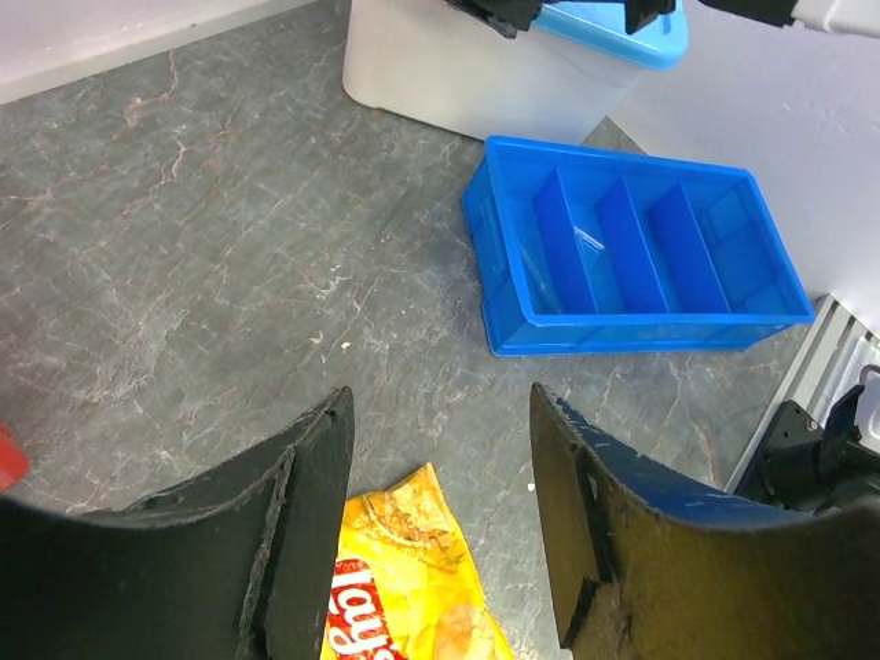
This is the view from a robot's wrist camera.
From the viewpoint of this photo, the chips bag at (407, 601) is 39.4 centimeters away.
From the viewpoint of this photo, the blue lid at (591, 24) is 46.6 centimeters away.
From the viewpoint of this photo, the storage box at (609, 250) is 60.4 centimeters away.
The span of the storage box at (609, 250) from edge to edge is 20.5 centimeters.
